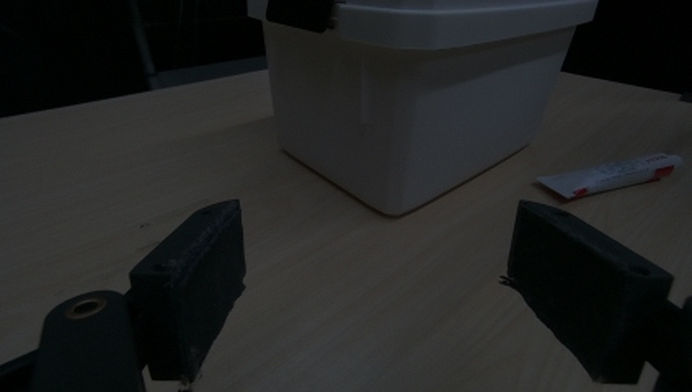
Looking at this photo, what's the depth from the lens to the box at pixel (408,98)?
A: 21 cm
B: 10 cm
A
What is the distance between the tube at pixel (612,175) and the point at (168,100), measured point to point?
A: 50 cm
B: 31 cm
A
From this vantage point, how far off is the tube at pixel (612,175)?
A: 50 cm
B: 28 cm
B
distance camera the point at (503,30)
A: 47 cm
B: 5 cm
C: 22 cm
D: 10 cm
C
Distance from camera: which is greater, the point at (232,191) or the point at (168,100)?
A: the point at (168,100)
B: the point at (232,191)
A
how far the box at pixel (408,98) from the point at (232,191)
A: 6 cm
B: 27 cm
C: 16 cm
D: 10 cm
C
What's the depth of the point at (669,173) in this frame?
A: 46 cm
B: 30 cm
B
